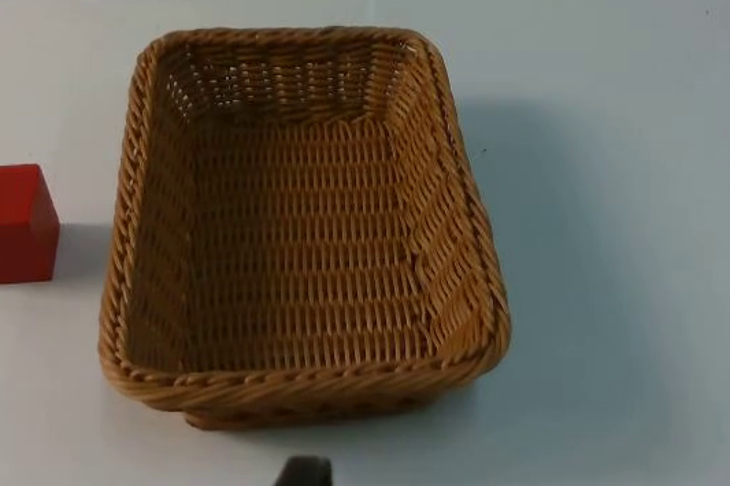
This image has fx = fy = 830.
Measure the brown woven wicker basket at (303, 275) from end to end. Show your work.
True size ≈ 19.8 cm
Edges: (114, 231), (488, 223)
Size in pixels = sqrt((488 - 114)^2 + (231 - 223)^2) = 374 px
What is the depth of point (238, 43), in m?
0.554
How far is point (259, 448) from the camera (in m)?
0.435
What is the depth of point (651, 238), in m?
0.542
